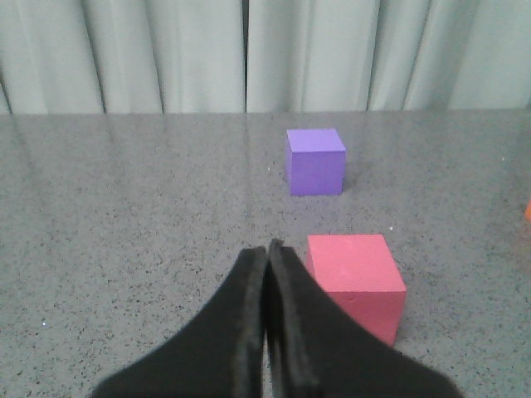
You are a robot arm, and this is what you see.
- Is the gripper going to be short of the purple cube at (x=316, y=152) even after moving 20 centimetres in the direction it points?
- Yes
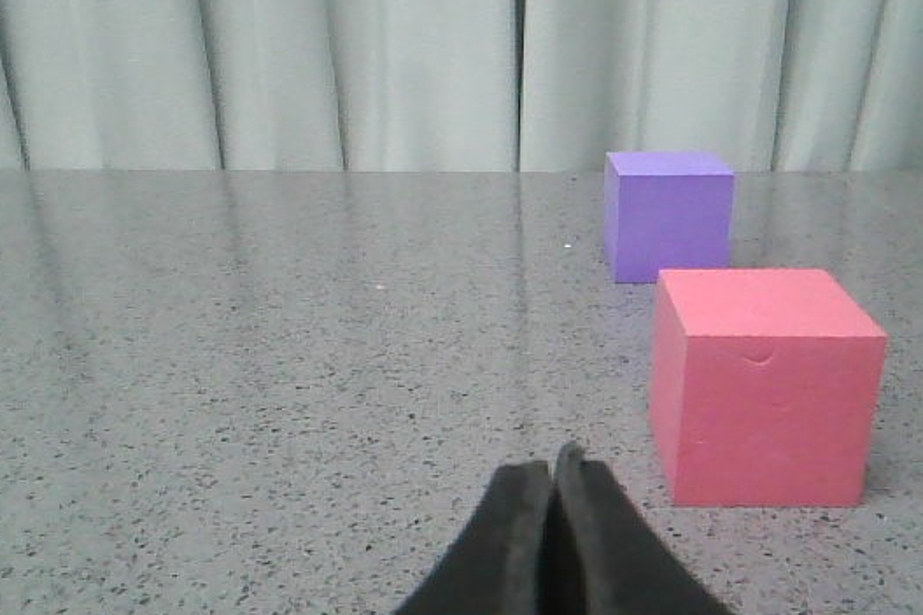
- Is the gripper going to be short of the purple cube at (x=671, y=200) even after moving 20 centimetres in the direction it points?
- Yes
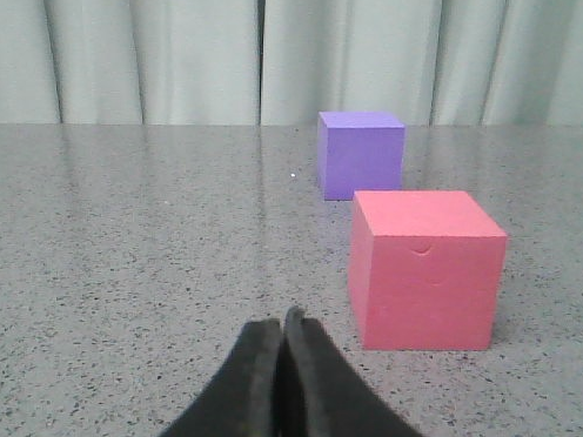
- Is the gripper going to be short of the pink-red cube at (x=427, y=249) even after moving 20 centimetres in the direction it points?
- No
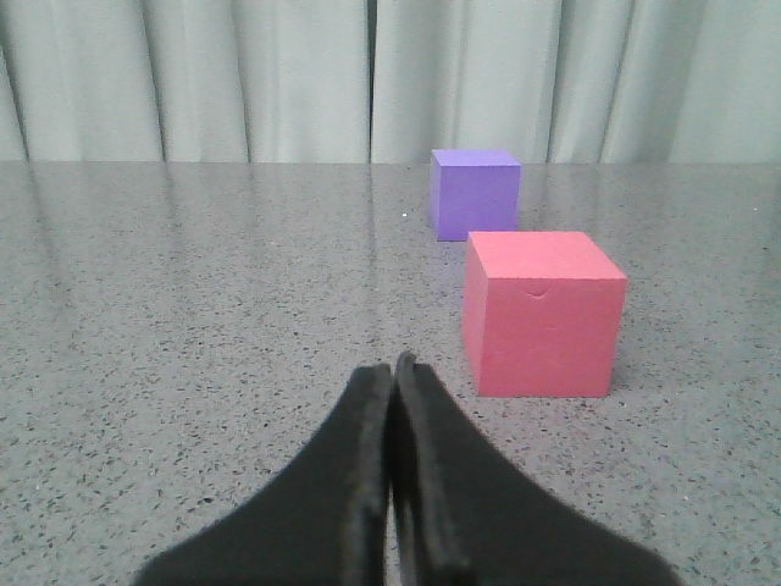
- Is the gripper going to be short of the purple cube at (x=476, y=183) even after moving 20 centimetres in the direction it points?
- Yes
